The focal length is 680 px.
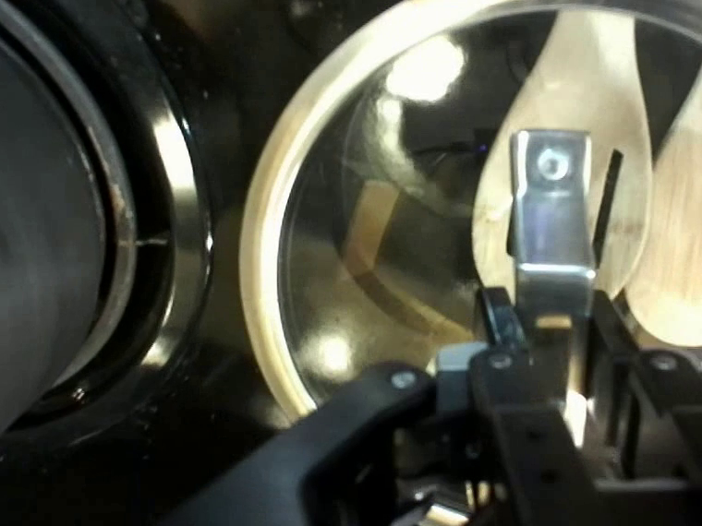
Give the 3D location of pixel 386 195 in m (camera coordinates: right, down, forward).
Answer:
(0.013, -0.024, 0.242)

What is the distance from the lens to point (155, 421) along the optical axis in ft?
1.011

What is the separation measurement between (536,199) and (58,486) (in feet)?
0.905

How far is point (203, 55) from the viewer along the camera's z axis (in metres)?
0.242

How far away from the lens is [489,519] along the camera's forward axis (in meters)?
0.087

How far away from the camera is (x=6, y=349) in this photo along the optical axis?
202 millimetres

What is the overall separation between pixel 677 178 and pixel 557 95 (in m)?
0.050

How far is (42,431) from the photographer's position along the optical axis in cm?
30.8

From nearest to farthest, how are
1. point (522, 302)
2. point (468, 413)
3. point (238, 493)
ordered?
1. point (238, 493)
2. point (468, 413)
3. point (522, 302)

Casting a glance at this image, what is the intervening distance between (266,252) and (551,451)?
0.124 meters

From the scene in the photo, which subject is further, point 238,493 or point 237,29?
point 237,29

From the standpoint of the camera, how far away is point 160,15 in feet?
0.784

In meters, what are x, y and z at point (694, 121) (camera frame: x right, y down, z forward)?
(0.111, -0.046, 0.209)

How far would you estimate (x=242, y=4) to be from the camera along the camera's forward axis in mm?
233

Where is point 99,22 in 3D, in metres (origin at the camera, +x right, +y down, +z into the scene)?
(-0.083, -0.080, 0.237)

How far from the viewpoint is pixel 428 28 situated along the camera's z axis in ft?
0.580

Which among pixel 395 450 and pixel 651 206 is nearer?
pixel 395 450

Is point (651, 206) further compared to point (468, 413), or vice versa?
point (651, 206)

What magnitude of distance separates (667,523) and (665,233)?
162 mm

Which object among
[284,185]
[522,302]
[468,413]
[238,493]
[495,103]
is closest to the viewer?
[238,493]

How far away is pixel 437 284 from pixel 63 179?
5.12 inches

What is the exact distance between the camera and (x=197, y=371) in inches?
11.62

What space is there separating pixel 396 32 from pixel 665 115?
0.315 ft
